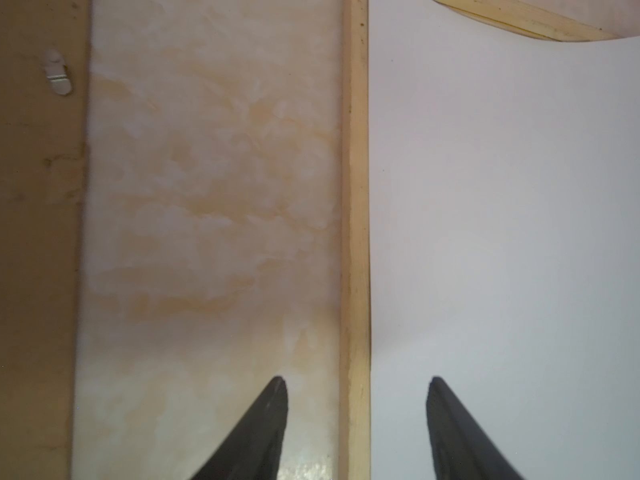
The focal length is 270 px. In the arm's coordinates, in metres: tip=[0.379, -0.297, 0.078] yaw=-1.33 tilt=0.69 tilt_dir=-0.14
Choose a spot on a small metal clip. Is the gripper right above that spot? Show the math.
Small metal clip: pixel (54, 64)
Where the gripper would land: (318, 351)
Offset right in the picture ~ -0.140 m
Offset up in the picture ~ 0.142 m
Picture right, in the arm's axes = (cos(yaw), sin(yaw)) = (cos(-1.33), sin(-1.33)) = (0.238, -0.971)
Picture up, in the arm's axes = (-sin(yaw), cos(yaw)) = (0.971, 0.238)
Move = offset right * picture right + offset up * picture up = -0.140 * (0.238, -0.971) + 0.142 * (0.971, 0.238) = (0.105, 0.170) m
Target = tip + move = (0.379, -0.297) + (0.105, 0.170) = (0.484, -0.127) m
Length of the move = sqrt(0.105**2 + 0.170**2) = 0.200 m
Lined up (within 0.02 m)? 0.200 >= 0.02, so no
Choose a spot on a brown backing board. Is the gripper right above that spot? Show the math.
Brown backing board: pixel (43, 254)
Where the gripper would land: (318, 351)
Offset right in the picture ~ -0.133 m
Offset up in the picture ~ 0.050 m
Picture right, in the arm's axes = (cos(yaw), sin(yaw)) = (cos(-1.33), sin(-1.33)) = (0.238, -0.971)
Picture up, in the arm's axes = (-sin(yaw), cos(yaw)) = (0.971, 0.238)
Move = offset right * picture right + offset up * picture up = -0.133 * (0.238, -0.971) + 0.050 * (0.971, 0.238) = (0.017, 0.141) m
Target = tip + move = (0.379, -0.297) + (0.017, 0.141) = (0.396, -0.156) m
Length of the move = sqrt(0.017**2 + 0.141**2) = 0.142 m
Lined up (within 0.02 m)? 0.142 >= 0.02, so no
